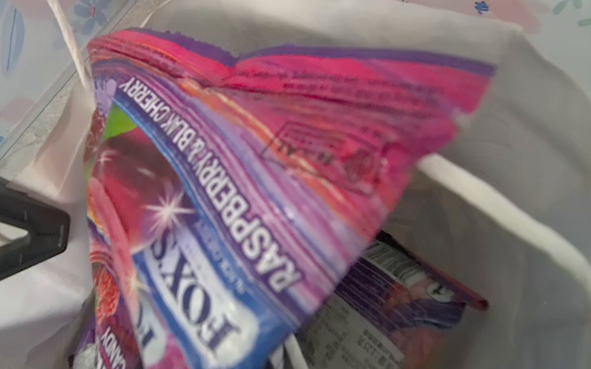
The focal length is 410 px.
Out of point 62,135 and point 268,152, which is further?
point 62,135

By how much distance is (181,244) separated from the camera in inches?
3.00

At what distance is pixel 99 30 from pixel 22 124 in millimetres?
176

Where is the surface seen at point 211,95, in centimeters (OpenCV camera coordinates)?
(-2.0, -1.9, 9.0)

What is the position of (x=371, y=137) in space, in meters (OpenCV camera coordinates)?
(0.013, -0.008, 0.079)

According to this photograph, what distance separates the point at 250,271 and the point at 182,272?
13 mm

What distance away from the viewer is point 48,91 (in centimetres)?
51.6

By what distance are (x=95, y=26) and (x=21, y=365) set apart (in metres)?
0.534

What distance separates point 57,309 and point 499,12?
422 millimetres

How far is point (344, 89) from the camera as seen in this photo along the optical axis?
0.085 metres

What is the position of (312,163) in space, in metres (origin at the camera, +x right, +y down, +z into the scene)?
(0.002, -0.004, 0.077)

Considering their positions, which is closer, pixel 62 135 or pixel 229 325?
pixel 229 325

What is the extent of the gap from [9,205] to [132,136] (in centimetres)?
7.4

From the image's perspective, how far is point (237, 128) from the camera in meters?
0.083

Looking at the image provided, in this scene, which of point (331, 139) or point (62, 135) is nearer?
point (331, 139)

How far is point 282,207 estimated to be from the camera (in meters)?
0.074

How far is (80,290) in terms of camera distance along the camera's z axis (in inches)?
6.39

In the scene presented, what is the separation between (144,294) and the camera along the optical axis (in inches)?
2.95

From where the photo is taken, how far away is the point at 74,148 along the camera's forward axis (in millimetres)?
139

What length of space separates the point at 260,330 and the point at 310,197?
2.2cm

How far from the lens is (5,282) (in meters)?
0.142
